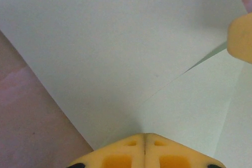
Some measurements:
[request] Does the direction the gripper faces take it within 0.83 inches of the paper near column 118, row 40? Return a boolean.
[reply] false
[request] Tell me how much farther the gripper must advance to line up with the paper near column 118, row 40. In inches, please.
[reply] 0.3
